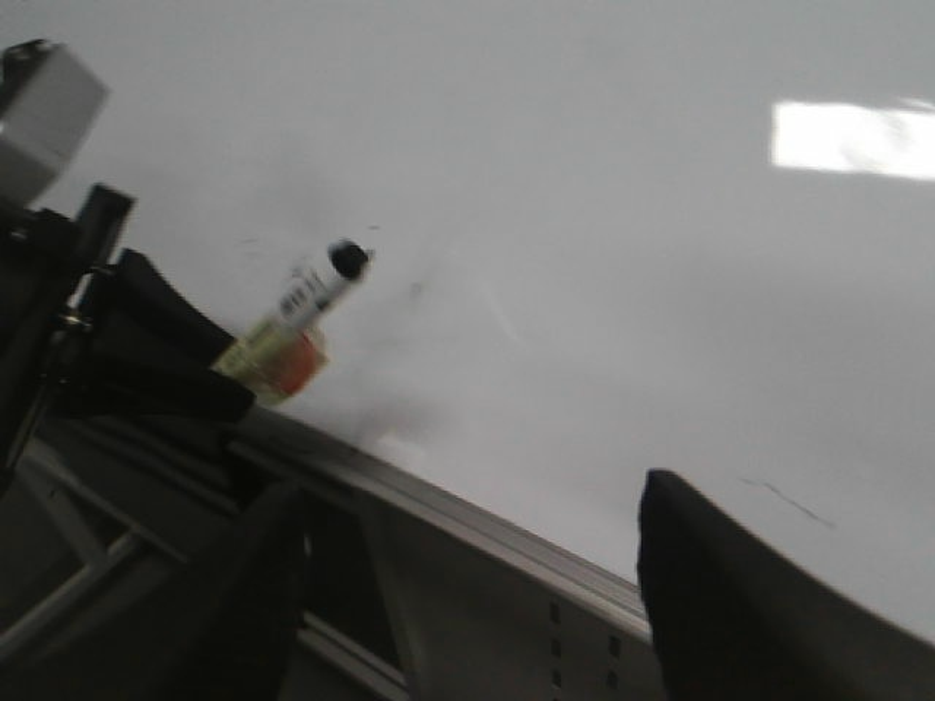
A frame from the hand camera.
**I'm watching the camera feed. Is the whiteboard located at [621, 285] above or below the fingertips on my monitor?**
above

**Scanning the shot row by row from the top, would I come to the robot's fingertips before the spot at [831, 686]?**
yes

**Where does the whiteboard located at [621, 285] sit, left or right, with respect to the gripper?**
right

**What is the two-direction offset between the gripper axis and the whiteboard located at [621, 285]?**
right 7.1 centimetres; down 2.4 centimetres

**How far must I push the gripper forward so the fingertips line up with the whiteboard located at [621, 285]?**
approx. 22.0 centimetres

